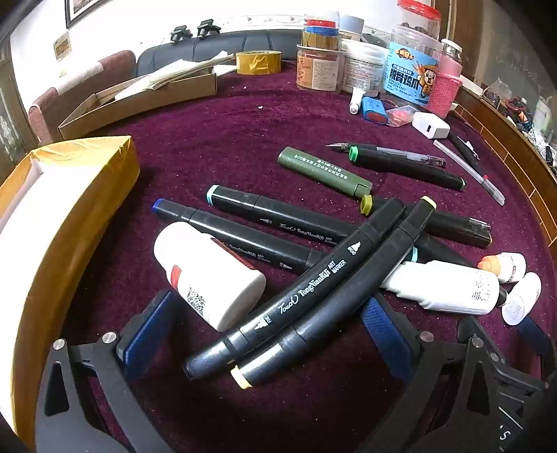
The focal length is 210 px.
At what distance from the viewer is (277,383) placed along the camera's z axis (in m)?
0.084

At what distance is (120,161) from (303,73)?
12.11 inches

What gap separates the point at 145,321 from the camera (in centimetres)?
7.5

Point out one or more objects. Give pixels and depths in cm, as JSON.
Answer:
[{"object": "purple cloth", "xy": [244, 132], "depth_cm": 21.2}, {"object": "small white bottle", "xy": [209, 275], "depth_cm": 8.4}, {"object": "green tube", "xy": [324, 173], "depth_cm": 15.9}]

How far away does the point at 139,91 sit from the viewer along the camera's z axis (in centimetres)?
23.9

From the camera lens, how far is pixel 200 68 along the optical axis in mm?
269

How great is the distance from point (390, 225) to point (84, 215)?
18.3cm

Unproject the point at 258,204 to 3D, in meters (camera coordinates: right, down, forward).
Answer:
(-0.006, -0.015, 0.133)

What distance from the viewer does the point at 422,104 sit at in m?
0.257

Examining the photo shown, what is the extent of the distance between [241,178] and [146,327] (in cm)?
12.9

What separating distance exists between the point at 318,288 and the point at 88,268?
6.23 inches

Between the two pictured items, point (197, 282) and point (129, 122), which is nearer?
point (197, 282)

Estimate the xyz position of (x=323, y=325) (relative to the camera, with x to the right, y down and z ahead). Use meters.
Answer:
(0.024, 0.041, 0.083)

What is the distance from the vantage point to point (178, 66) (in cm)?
33.8

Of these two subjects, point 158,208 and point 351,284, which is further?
point 158,208

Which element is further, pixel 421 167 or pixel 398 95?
pixel 398 95

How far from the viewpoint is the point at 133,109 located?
0.849 ft

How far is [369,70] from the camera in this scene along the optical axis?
26.0 cm
